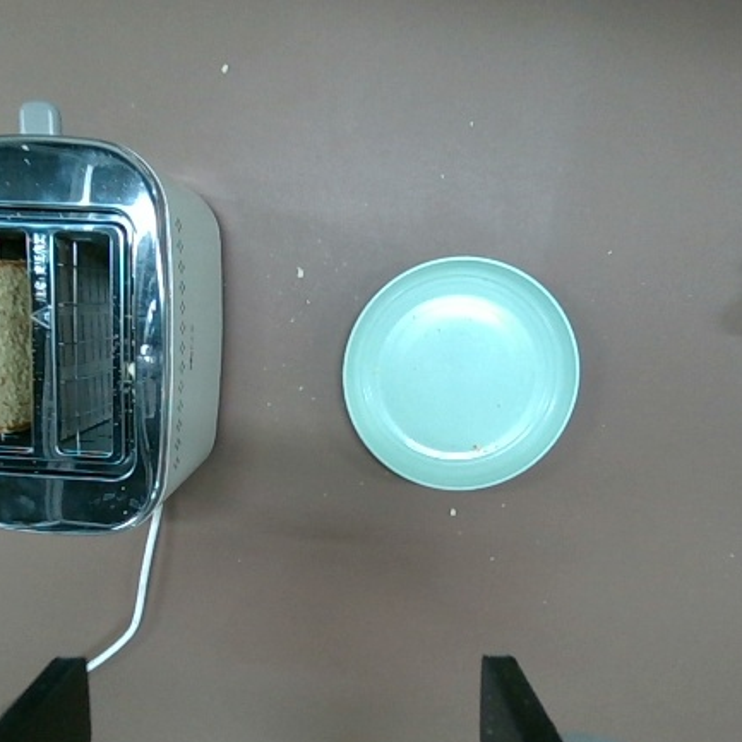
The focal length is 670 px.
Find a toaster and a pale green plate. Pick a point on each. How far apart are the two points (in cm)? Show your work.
Toaster: at (115, 244), depth ≈ 39.5 cm
Pale green plate: at (463, 352), depth ≈ 57.3 cm
Difference across the image ≈ 24.7 cm
Depth difference = 57.3 - 39.5 = 17.8 cm
Straight-line distance = sqrt(difference across the image^2 + depth difference^2) = sqrt(24.7^2 + 17.8^2) = 30.4 cm
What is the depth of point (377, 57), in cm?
54.1
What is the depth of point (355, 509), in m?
0.608
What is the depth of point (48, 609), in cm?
63.7
